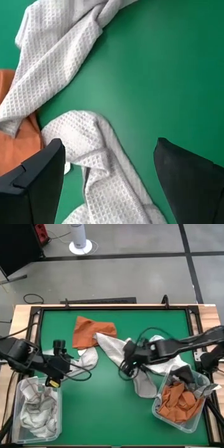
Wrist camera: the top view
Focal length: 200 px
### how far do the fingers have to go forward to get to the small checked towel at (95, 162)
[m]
0.152

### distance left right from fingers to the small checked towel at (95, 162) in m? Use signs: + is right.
-0.004

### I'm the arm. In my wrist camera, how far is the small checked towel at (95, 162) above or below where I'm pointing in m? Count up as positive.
-0.110

